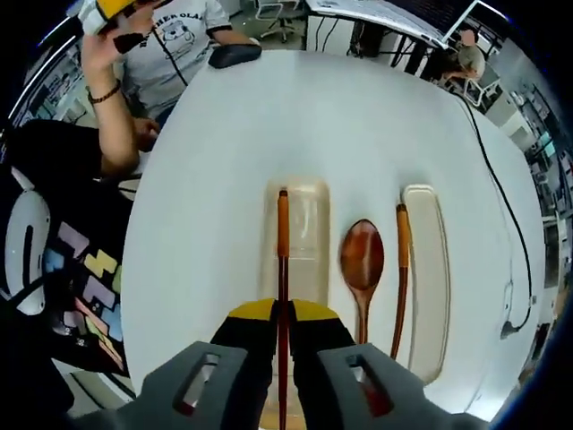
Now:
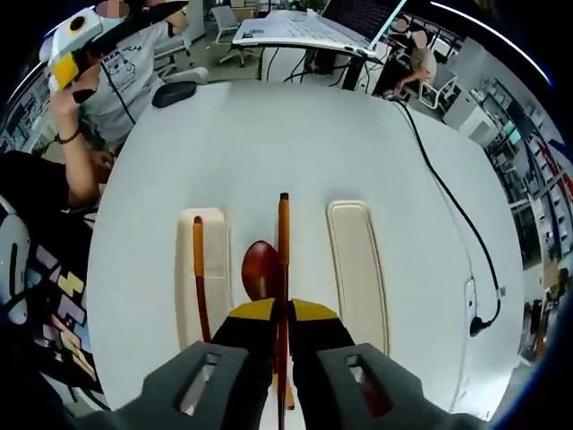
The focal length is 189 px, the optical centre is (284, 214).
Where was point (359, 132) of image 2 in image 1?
[433, 120]
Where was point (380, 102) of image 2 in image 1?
[443, 93]
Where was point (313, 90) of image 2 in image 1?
[381, 69]
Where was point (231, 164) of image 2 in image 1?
[319, 133]
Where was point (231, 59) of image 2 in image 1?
[273, 35]
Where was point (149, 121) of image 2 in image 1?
[207, 82]
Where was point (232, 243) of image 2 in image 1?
[330, 220]
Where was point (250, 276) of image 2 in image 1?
[350, 259]
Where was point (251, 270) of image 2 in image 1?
[352, 253]
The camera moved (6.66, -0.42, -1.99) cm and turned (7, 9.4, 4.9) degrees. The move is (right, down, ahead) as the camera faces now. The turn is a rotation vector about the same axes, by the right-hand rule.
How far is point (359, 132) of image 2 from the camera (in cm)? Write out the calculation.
Match in image 1: (433, 120)
Lens distortion: too large to triangulate
Estimated depth ≈ 28.3 cm
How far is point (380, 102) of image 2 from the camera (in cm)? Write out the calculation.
Match in image 1: (443, 93)
Lens distortion: too large to triangulate
Estimated depth ≈ 35.0 cm
